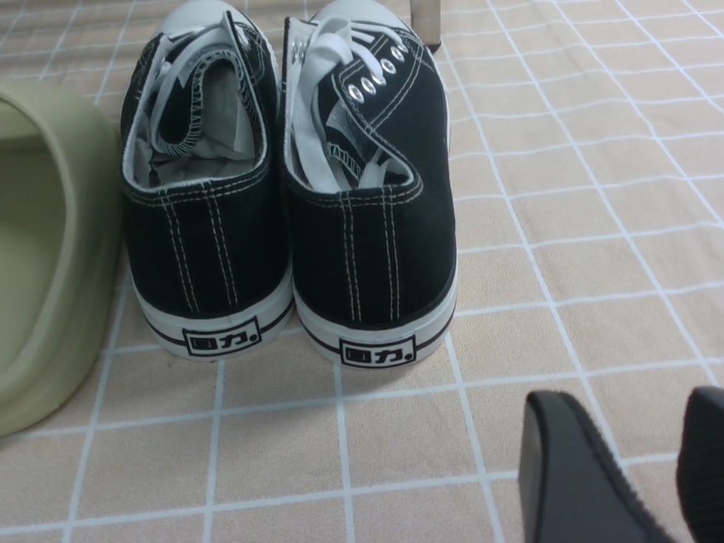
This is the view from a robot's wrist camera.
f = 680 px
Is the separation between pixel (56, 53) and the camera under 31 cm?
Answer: Nope.
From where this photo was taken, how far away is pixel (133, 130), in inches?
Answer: About 10.7 in.
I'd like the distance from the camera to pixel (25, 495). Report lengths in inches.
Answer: About 10.4 in.
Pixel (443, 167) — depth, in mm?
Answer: About 274 mm.
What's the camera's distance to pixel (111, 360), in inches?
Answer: About 12.3 in.
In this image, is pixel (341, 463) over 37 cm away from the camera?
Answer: Nope.
